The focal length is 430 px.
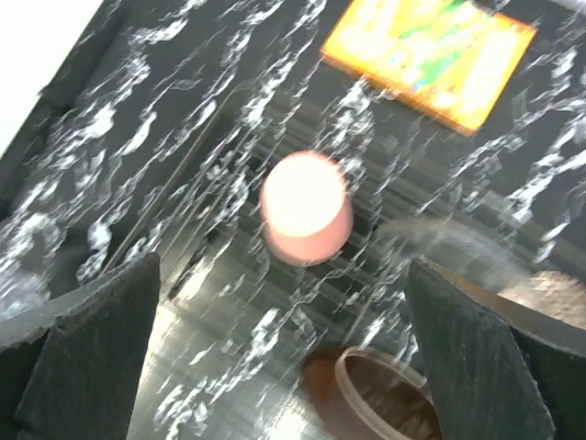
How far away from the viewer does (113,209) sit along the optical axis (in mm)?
491

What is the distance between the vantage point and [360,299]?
458 millimetres

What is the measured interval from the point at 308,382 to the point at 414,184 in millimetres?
246

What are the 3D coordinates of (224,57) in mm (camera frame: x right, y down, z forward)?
(-85, -200, 522)

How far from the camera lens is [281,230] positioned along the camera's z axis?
318mm

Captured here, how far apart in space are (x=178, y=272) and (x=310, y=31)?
0.330 m

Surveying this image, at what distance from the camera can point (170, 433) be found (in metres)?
0.440

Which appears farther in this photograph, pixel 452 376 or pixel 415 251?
pixel 415 251

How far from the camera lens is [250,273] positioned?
46.9 cm

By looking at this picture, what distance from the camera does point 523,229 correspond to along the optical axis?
0.464 meters

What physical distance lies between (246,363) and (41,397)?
1.281 feet

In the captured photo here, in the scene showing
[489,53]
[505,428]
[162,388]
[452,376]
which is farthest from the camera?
[489,53]

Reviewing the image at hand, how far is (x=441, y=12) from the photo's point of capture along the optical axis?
49.5cm

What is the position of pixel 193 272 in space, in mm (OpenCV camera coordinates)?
(-109, 58, 472)

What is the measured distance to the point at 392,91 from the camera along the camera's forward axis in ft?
1.644

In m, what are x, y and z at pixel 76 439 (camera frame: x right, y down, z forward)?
(-0.046, 0.047, 0.091)

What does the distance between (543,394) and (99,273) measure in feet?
1.580

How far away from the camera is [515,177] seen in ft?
1.562

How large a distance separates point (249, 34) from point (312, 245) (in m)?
0.318

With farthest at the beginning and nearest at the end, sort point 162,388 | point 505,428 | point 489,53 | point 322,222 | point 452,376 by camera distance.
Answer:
point 489,53 > point 162,388 > point 322,222 > point 452,376 > point 505,428

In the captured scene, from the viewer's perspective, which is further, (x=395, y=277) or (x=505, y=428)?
(x=395, y=277)

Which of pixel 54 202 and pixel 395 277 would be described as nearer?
pixel 395 277

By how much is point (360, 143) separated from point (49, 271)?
1.254ft
